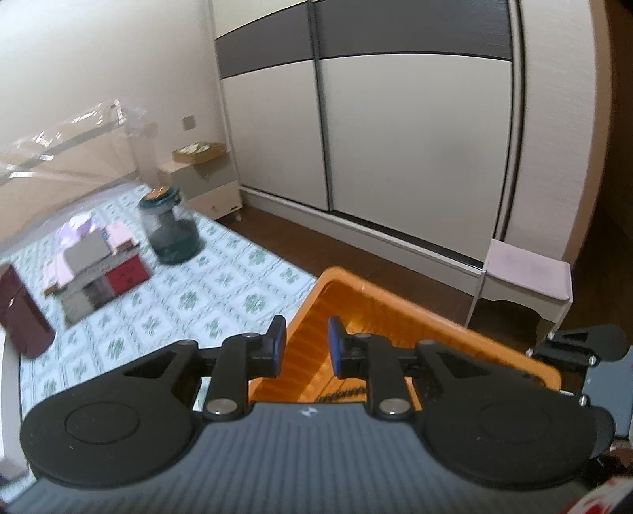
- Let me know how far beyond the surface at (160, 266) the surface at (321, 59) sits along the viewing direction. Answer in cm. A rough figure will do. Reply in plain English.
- The additional distance from the camera to the surface at (321, 59), beyond the surface at (160, 266), is 51 centimeters.
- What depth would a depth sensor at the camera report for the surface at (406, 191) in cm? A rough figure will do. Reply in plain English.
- In camera coordinates, the surface at (406, 191) has a depth of 119 centimeters.
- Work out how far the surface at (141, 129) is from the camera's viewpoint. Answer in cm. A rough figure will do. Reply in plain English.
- As far as I can tell, the surface at (141, 129) is 144 centimeters from the camera.
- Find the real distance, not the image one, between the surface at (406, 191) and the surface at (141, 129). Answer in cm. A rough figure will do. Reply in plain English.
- The surface at (141, 129) lies at a distance from the surface at (406, 191) of about 150 centimeters.
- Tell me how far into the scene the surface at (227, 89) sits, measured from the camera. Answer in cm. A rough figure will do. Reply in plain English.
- Along the camera's viewing axis, the surface at (227, 89) is 166 centimeters out.
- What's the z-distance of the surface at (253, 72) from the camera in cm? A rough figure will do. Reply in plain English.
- The camera is separated from the surface at (253, 72) by 143 centimeters.
